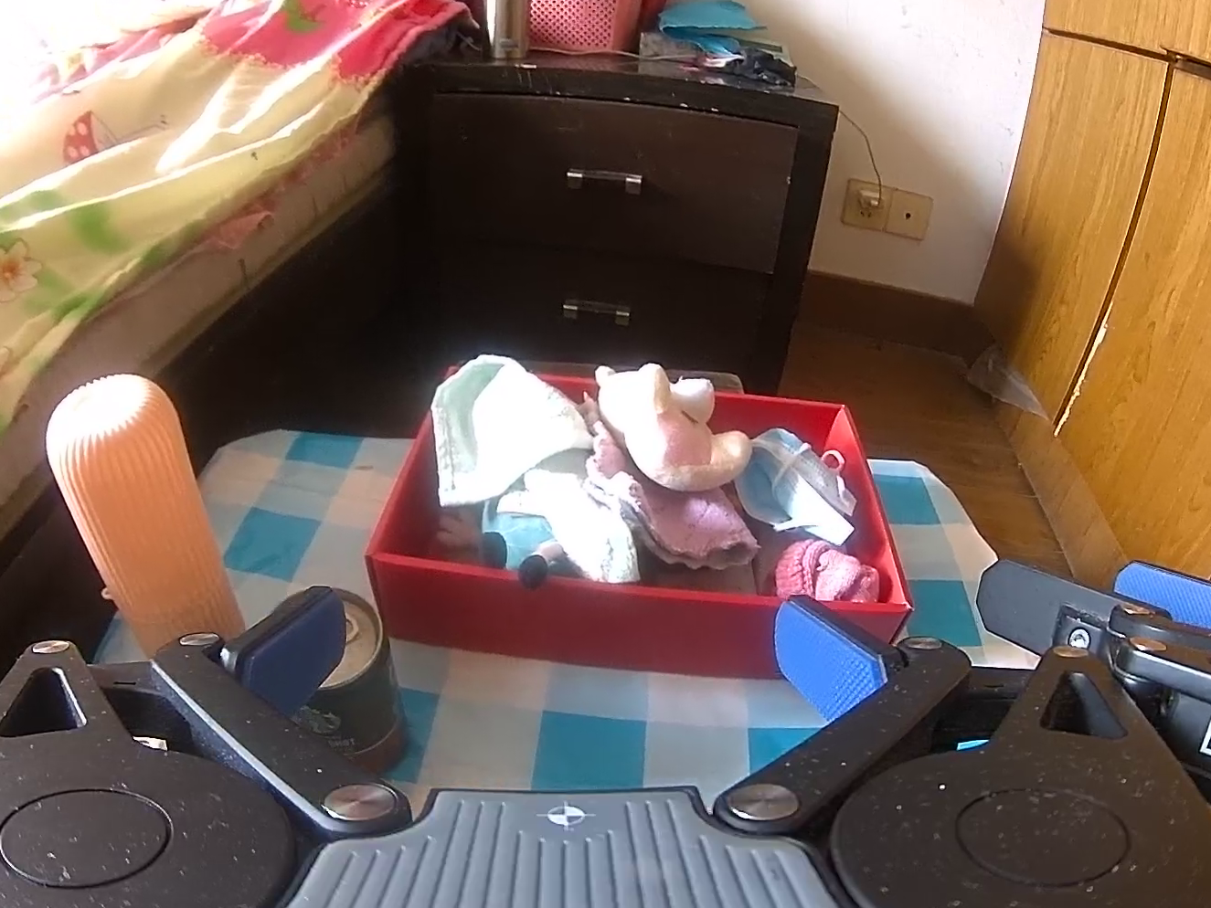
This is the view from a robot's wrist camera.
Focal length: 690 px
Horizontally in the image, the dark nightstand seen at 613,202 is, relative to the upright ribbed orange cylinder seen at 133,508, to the right.
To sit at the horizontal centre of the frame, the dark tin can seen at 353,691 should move right.
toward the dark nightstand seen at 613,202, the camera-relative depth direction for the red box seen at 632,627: farther
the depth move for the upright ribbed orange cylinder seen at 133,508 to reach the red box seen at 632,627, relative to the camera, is farther
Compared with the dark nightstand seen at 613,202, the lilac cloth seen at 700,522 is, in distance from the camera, closer.
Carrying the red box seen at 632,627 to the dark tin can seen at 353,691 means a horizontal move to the left in the frame.
